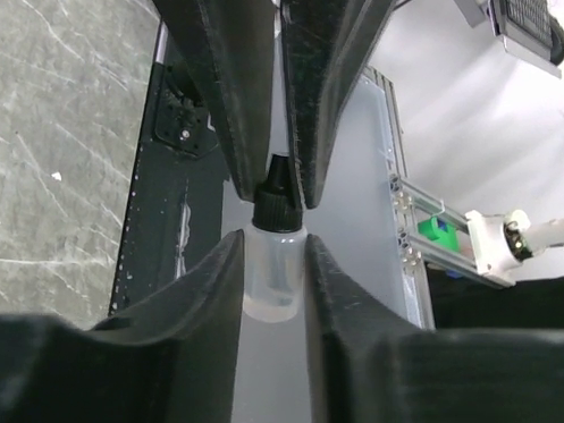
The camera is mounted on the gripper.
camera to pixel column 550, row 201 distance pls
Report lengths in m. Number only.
1.548
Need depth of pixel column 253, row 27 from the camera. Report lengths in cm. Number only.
12.1
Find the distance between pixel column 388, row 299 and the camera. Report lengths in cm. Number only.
73.4
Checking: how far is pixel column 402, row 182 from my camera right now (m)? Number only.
0.870
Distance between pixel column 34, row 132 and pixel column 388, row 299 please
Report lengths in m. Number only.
0.561
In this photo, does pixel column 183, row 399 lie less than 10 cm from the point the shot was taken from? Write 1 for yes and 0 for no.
1
